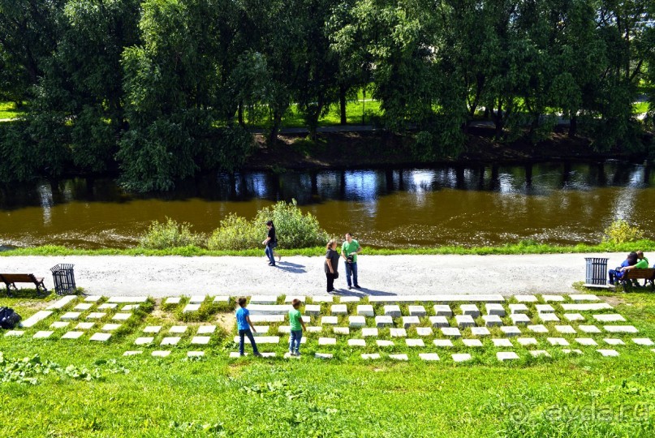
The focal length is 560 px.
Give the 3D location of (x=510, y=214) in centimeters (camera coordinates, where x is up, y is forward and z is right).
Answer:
(22, 2822, 923)

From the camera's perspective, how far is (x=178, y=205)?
31344 millimetres

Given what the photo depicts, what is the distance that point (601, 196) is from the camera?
31.1 m

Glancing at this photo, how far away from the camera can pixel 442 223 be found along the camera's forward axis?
88.4ft

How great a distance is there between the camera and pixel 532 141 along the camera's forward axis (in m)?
42.5

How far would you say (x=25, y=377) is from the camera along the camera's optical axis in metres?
10.4

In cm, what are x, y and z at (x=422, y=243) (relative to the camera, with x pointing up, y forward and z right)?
(-106, 2408, 408)

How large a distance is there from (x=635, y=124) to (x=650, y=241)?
23983 millimetres

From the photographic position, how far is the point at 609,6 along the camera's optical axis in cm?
4028

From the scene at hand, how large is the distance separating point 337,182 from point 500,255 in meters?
18.4

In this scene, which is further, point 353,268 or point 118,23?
point 118,23

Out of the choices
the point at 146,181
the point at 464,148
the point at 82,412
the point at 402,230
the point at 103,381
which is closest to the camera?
the point at 82,412

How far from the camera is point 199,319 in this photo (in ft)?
47.5

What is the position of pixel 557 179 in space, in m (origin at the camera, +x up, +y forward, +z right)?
(2.51, 35.69, 14.62)

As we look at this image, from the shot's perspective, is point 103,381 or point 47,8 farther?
point 47,8

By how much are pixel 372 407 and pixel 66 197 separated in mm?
28767

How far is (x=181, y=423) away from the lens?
8.73m

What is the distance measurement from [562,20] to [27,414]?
42.0 meters

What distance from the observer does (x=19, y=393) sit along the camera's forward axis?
9578 mm

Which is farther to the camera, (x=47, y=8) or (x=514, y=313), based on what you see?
(x=47, y=8)

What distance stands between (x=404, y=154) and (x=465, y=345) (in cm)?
3088

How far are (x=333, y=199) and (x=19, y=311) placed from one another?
1930 cm

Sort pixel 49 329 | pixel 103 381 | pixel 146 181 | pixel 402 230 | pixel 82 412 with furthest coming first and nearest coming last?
pixel 146 181 > pixel 402 230 > pixel 49 329 > pixel 103 381 > pixel 82 412
